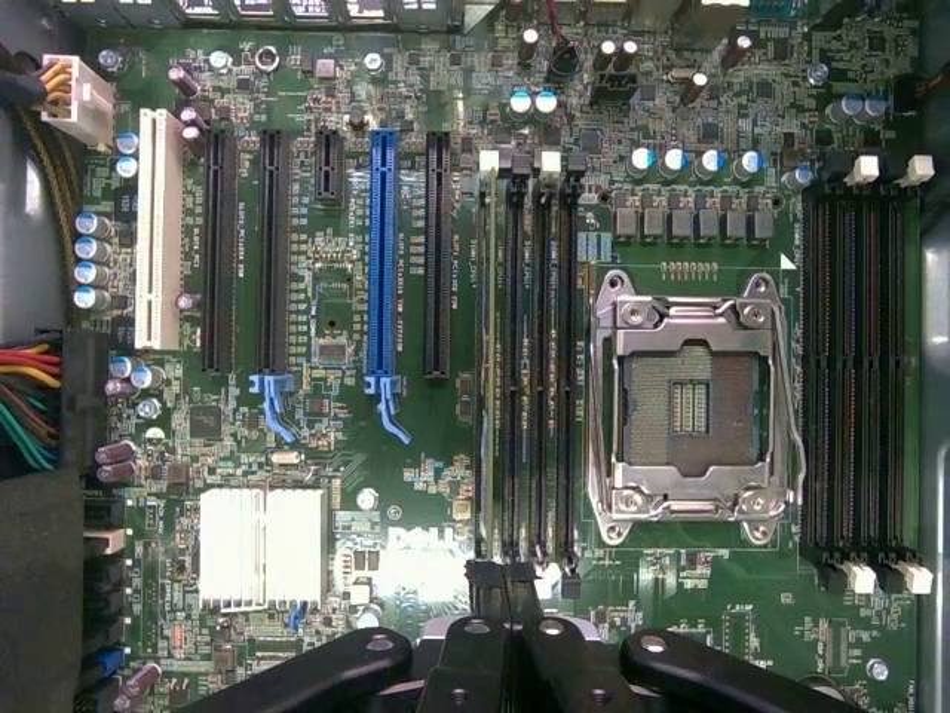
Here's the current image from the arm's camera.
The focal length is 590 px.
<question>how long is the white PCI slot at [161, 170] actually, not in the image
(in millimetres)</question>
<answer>approximately 86 millimeters</answer>
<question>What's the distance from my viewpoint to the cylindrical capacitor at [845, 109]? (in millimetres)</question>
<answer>approximately 219 millimeters</answer>
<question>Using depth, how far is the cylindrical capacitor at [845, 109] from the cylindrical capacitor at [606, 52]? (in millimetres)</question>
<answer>approximately 94 millimeters</answer>
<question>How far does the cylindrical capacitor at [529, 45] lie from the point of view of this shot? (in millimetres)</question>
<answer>approximately 215 millimeters</answer>
